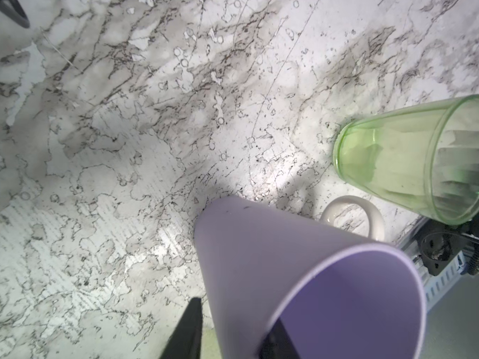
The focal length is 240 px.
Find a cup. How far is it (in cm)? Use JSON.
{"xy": [422, 154], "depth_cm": 15.0}
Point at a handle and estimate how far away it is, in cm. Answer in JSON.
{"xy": [335, 207], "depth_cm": 20.8}
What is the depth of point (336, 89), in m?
0.22
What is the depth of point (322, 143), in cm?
22.3
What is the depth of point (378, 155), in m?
0.18
